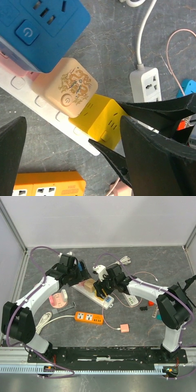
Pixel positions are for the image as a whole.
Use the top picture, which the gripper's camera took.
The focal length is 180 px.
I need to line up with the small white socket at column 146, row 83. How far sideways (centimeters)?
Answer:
14.2cm to the right
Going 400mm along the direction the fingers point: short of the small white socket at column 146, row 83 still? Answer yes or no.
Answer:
no
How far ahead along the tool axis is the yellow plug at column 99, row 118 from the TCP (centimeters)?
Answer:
approx. 4.7cm
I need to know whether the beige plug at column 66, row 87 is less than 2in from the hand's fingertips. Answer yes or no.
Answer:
no
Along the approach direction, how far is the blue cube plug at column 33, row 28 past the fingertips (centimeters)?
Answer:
approx. 2.9cm
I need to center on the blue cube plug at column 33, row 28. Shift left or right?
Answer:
left
